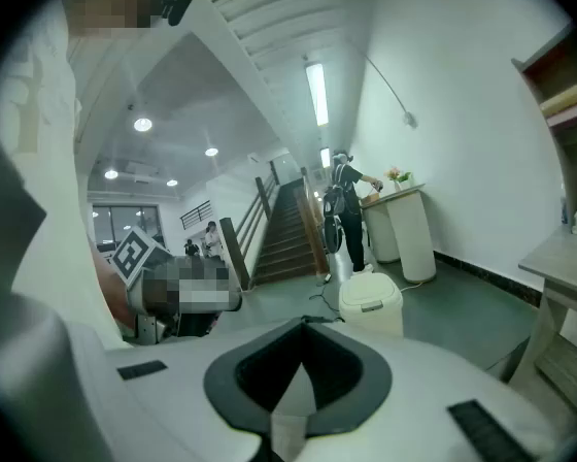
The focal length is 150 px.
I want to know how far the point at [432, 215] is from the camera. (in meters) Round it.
1.16
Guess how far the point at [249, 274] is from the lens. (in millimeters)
2792
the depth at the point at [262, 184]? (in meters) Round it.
4.90
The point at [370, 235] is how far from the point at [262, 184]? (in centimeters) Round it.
391
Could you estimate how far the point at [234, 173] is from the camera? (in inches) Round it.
149
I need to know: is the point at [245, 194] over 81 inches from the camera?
yes
